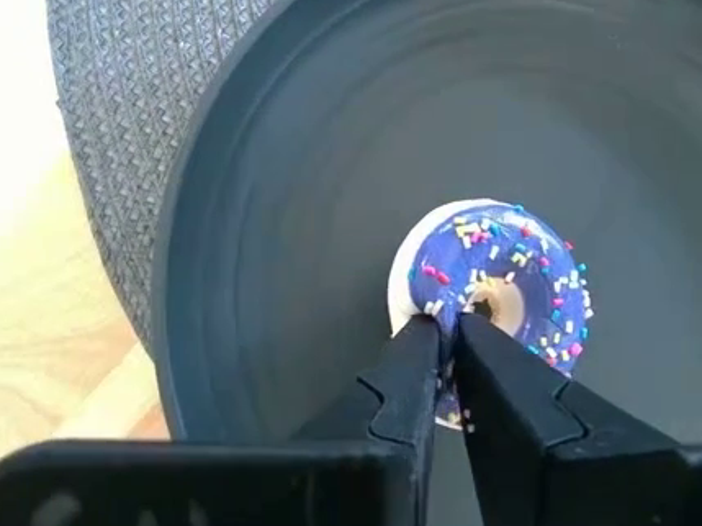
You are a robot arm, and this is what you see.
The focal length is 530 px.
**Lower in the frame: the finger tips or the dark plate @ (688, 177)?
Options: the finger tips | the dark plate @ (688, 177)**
the finger tips

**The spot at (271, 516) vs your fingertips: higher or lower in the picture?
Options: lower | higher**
lower

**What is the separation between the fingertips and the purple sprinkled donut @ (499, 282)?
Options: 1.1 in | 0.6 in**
0.6 in

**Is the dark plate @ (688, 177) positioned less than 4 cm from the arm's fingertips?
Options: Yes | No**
No

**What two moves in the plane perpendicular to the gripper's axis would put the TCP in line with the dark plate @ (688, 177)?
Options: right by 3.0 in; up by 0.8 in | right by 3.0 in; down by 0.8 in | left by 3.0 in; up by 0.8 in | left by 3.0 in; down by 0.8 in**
right by 3.0 in; up by 0.8 in

